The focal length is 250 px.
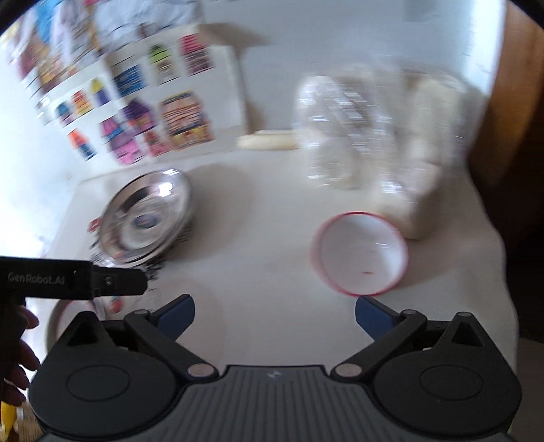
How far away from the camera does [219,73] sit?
0.986 feet

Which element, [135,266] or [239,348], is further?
[135,266]

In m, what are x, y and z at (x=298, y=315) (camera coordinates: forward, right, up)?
(0.249, 0.022, -0.081)

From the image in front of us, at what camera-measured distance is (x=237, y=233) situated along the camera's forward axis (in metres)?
0.314

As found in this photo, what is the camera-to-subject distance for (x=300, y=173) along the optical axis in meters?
0.350

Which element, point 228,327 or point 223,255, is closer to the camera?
point 228,327

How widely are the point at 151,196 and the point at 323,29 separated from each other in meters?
0.352

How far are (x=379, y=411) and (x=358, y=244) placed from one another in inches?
9.84

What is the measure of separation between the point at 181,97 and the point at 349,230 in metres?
0.314

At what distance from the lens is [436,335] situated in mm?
73

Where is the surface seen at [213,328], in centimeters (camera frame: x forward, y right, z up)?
(25.3, -6.8, -10.0)

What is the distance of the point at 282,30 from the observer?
0.247 meters

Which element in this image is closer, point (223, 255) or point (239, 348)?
point (239, 348)

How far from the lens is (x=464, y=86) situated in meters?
0.196

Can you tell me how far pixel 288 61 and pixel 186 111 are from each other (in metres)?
0.177

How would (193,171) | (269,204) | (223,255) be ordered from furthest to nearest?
(193,171) > (269,204) > (223,255)

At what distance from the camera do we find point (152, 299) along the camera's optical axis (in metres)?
0.281

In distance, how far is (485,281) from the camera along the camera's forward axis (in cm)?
21.9

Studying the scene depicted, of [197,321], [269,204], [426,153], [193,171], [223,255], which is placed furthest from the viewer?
[193,171]

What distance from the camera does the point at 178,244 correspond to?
1.046 feet

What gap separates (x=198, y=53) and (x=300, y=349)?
388 mm

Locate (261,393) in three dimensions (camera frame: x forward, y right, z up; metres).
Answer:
(0.048, -0.003, -0.035)

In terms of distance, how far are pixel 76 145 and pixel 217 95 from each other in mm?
324
